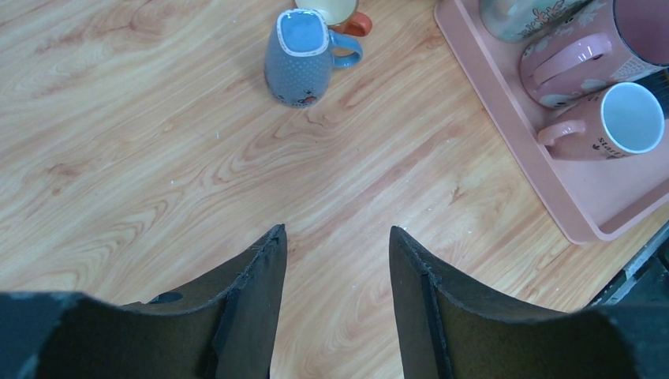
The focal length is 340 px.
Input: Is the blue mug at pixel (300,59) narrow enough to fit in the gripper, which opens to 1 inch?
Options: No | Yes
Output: No
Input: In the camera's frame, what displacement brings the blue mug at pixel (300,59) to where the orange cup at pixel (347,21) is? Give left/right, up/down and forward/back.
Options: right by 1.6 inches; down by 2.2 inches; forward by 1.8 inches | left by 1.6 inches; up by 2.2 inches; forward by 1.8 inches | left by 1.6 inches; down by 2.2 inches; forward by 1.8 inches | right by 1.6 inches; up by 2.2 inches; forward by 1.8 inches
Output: right by 1.6 inches; up by 2.2 inches; forward by 1.8 inches
